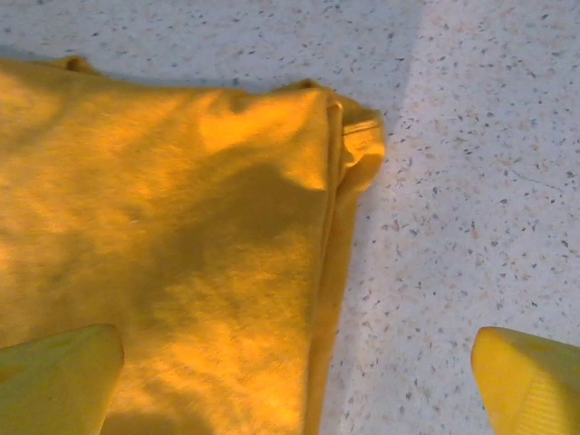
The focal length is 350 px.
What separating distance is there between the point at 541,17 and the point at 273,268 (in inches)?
8.52

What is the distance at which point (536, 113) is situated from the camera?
19.3 centimetres

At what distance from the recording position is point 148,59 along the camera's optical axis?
0.680 ft

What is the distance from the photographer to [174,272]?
15.5 centimetres

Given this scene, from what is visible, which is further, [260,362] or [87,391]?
[260,362]

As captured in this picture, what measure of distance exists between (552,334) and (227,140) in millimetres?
184

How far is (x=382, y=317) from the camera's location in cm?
17.2

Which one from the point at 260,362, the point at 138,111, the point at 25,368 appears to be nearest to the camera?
the point at 25,368

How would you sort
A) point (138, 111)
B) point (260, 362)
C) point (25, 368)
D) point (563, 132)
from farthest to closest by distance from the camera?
point (563, 132), point (138, 111), point (260, 362), point (25, 368)

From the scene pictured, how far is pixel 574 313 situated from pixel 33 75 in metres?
0.294

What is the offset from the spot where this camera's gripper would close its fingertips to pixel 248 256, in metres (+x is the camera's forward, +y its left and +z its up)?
(0.061, 0.019, 0.017)

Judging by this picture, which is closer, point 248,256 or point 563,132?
point 248,256

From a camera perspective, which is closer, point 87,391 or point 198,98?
point 87,391

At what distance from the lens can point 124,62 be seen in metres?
0.207

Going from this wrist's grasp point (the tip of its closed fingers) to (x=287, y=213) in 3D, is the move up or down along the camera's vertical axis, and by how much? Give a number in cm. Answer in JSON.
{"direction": "up", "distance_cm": 3.6}

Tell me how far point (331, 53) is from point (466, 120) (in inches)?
3.35

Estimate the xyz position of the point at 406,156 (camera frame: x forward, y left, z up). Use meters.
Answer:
(0.190, -0.063, 0.033)

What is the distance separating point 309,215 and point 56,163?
0.121 meters

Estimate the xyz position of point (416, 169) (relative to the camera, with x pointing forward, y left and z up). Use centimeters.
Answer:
(18.8, -6.8, 2.5)

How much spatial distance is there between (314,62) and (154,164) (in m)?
0.108

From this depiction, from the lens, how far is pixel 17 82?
173 mm

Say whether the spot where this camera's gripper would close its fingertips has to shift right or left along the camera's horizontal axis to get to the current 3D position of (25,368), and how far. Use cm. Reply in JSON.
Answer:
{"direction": "left", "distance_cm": 5.3}

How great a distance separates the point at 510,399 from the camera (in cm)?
7.8

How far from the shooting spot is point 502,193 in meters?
0.184

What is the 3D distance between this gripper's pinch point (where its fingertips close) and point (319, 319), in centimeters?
7.1

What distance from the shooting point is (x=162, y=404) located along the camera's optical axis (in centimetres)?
14.5

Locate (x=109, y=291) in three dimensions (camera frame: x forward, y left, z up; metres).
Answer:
(0.156, 0.080, -0.033)
